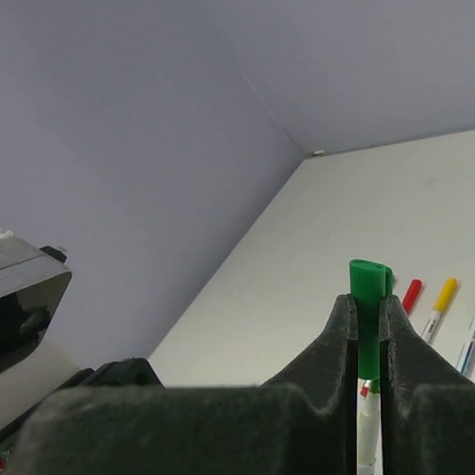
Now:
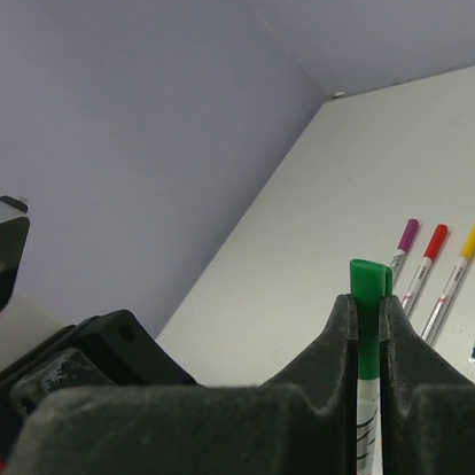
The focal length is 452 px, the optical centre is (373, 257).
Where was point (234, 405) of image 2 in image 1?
on the gripper
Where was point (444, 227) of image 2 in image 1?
[418, 282]
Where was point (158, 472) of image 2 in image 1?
on the gripper
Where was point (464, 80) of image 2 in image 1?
[436, 147]
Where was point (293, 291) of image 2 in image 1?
[270, 341]
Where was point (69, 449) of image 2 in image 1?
on the gripper
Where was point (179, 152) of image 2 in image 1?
[161, 201]
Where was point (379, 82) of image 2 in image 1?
[356, 143]
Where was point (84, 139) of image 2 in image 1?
[69, 186]
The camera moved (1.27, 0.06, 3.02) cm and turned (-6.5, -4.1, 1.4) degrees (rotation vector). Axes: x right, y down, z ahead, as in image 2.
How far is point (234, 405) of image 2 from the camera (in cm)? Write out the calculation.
Match in image 1: it moves with the camera, so can't triangulate
Estimated depth ≈ 3.4 cm
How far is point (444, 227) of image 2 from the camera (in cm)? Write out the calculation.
Match in image 1: (418, 282)
Lens distortion: small
Corrected for the turn = (418, 282) rotated by (6.5, 4.1, -1.4) degrees = (451, 229)
Disparity in x = 451 - 444 = 7 px, too small to triangulate
Estimated depth ≈ 47.3 cm
